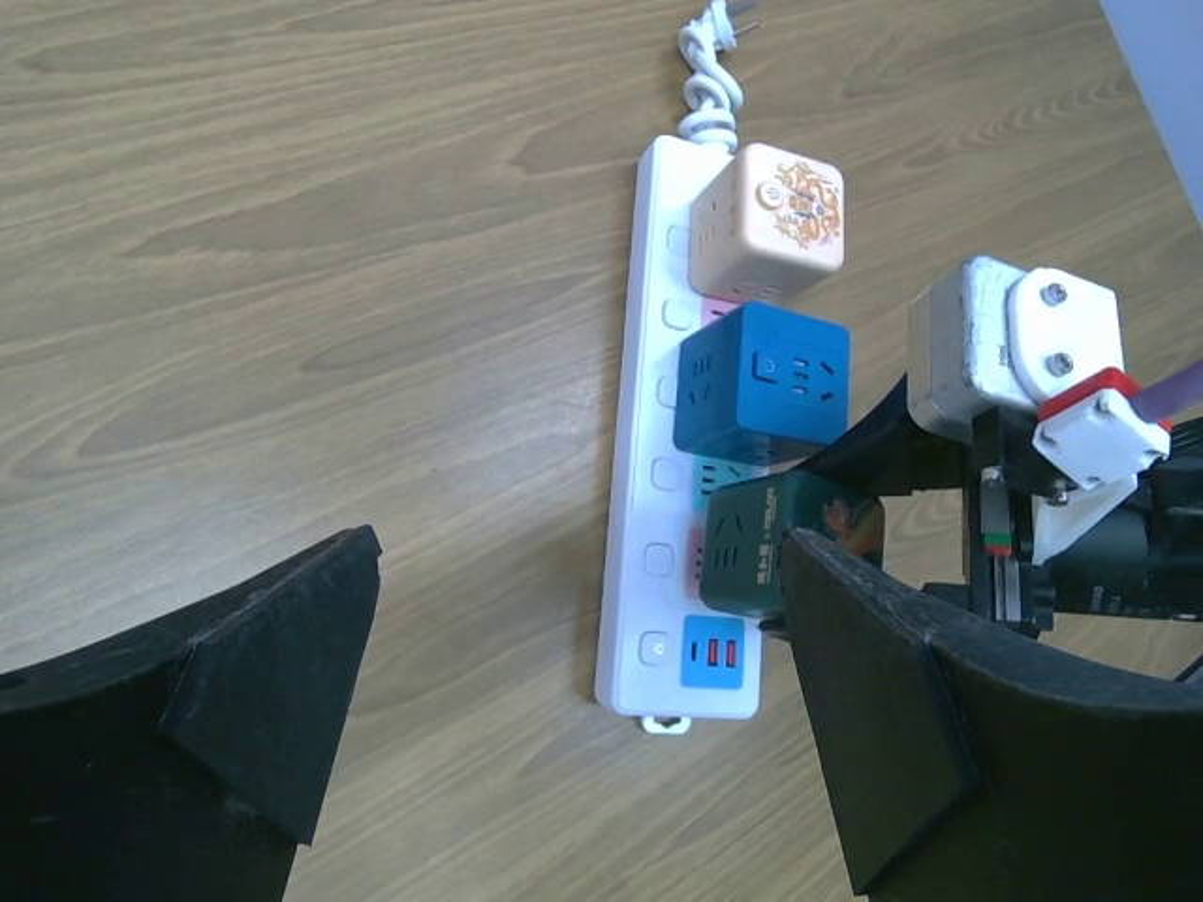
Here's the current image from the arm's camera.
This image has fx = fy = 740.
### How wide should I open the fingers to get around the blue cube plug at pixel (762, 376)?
8cm.

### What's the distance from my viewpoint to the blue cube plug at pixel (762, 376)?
31cm.

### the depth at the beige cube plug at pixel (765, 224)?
33cm.

